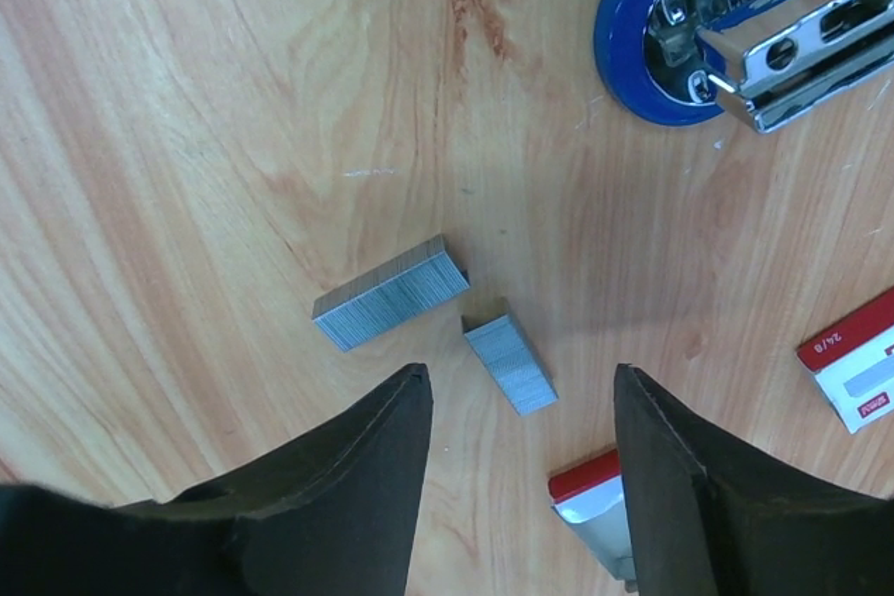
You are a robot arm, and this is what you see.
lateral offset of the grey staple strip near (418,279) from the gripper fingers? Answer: 0.7 inches to the left to line up with the grey staple strip near (418,279).
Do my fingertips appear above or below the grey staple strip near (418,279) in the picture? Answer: The fingertips appear below the grey staple strip near (418,279) in the picture.
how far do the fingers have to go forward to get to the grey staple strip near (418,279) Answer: Approximately 0.5 inches.
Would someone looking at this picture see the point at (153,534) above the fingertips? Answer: No.
